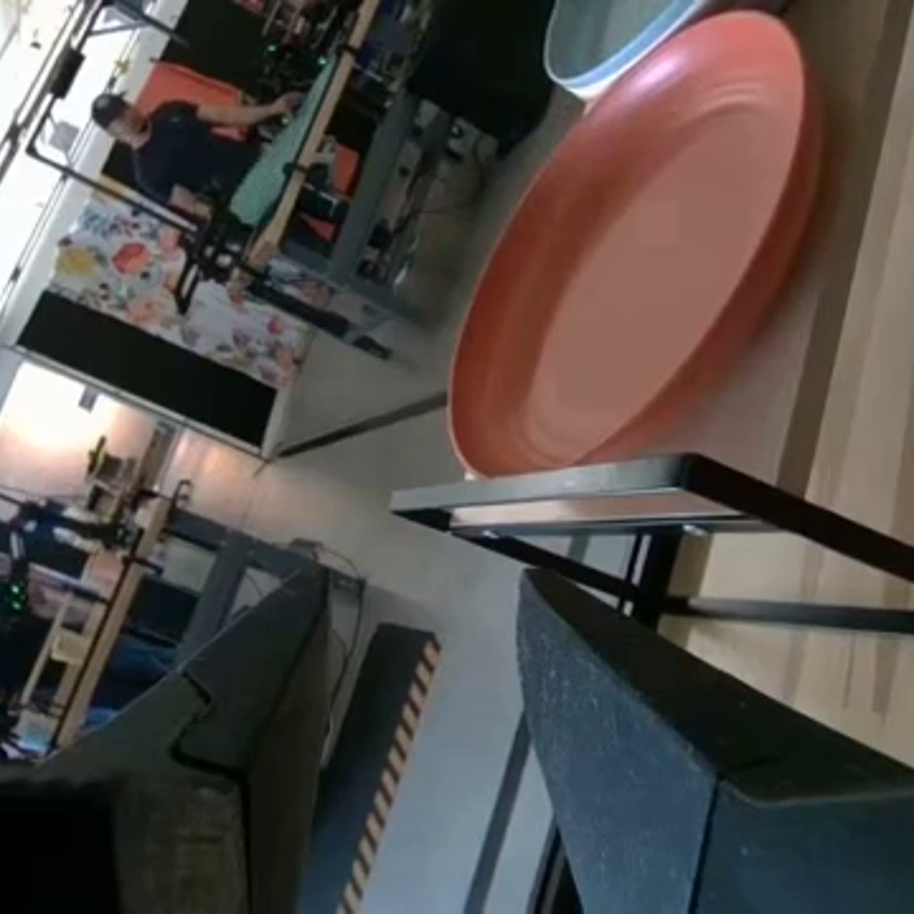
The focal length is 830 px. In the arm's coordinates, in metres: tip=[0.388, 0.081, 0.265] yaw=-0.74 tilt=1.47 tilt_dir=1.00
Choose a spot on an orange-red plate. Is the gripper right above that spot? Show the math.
Orange-red plate: pixel (643, 255)
Going straight down, the gripper lands: right of the image
Error right in the image ≈ 0.029 m, after correcting for the viewing angle (in raw pixels, the point is left of the landing spot)
Error up in the image ≈ 0.265 m
Image right, in the arm's axes = (cos(yaw), sin(yaw)) = (cos(-0.74), sin(-0.74)) = (0.738, -0.674)
Image up, in the arm's axes = (-sin(yaw), cos(yaw)) = (0.674, 0.738)
Move = error right × image right + error up × image up = 0.029 × (0.738, -0.674) + 0.265 × (0.674, 0.738) = (0.200, 0.176) m
Target = tip + move = (0.388, 0.081) + (0.200, 0.176) = (0.588, 0.257) m
Distance to move = √(0.200² + 0.176²) = 0.266 m
Lined up (within 0.02 m)? 0.266 ≥ 0.02, so no
